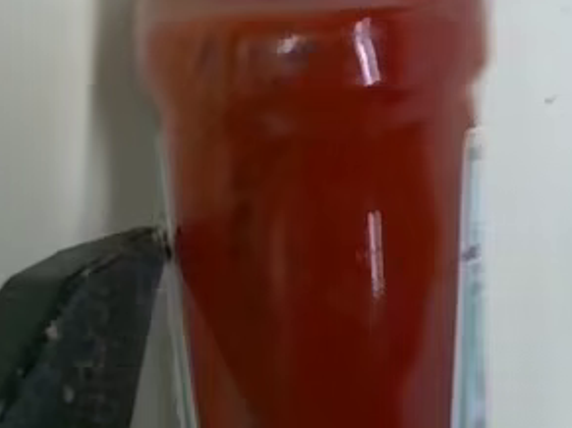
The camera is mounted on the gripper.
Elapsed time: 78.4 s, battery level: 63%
Question: Depth of the red bottle @ column 311, row 297 from the viewer in m?
Answer: 0.087

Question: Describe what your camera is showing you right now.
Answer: A shiny red bottle, seen very close up and slightly blurry, fills the middle of the view. A dark gripper finger reaches in from the left with its tip beside the bottle, and the background is pale.

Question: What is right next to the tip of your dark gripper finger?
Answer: The red bottle

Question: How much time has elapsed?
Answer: The elapsed time is 78.4 s.

Question: Would pixel column 470, row 364 be more than 0.2m from the camera in this shot? Answer yes or no.
Answer: No.

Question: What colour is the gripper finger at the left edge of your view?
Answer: The gripper finger is black or very dark grey.

Question: From this vantage point, how far off is pixel column 126, row 348 in m?
Answer: 0.088

Question: Say how far pixel column 297, row 214 is from pixel column 433, row 77. Answer in m.
Answer: 0.022

